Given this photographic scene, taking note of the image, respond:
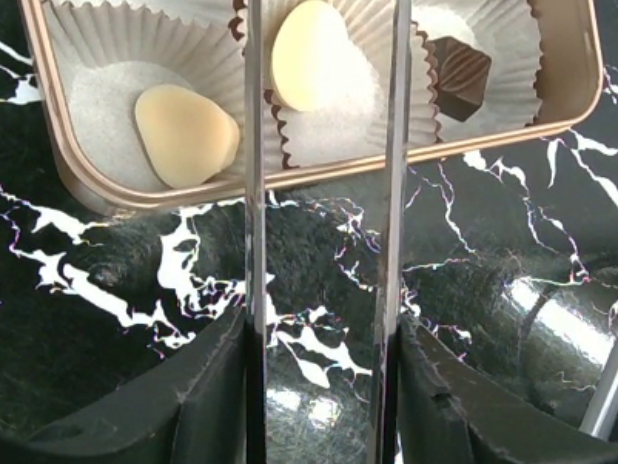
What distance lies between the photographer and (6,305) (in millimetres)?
192

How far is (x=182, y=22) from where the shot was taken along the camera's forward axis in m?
0.186

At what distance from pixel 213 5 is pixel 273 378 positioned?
133 millimetres

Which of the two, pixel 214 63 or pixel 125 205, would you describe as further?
pixel 214 63

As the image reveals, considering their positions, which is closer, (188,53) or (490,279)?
(188,53)

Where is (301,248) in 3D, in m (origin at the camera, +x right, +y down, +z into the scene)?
(-0.003, 0.007, 0.231)

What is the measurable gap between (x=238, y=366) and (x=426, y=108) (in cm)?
13.2

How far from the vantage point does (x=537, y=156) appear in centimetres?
27.8

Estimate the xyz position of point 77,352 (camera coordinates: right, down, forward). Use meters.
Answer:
(-0.076, 0.040, 0.200)

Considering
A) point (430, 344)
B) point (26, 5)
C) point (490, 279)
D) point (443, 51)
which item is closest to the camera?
point (430, 344)

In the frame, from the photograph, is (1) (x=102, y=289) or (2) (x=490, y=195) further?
(2) (x=490, y=195)

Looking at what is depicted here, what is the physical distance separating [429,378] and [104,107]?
147mm

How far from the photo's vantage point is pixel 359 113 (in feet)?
0.767

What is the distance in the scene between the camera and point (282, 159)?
200 millimetres

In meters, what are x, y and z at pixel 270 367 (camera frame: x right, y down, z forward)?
(-0.014, 0.051, 0.225)

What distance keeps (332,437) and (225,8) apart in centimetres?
16.1

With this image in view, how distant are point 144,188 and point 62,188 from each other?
2.6 centimetres

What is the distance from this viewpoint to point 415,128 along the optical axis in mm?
223

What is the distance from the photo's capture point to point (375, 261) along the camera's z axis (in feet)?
0.799

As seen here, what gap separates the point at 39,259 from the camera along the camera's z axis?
196mm

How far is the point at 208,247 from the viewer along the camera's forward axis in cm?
21.8

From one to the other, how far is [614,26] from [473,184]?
0.122 meters

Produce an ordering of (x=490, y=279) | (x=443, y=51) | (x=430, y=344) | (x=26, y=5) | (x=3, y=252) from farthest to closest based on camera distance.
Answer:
(x=490, y=279) > (x=443, y=51) > (x=3, y=252) > (x=26, y=5) > (x=430, y=344)
